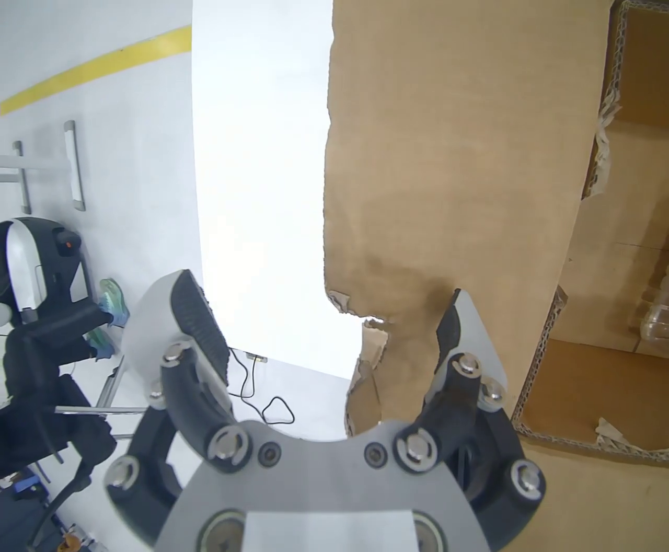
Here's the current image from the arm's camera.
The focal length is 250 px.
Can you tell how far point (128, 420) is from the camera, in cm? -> I'd say 167.3 centimeters.
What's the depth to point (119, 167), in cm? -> Somewhere near 117.7 centimeters.
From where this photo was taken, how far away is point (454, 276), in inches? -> Close to 4.7 inches.
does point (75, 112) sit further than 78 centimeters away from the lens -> yes
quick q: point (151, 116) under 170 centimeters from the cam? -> yes
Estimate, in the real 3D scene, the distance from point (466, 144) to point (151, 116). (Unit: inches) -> Close to 55.7 inches.
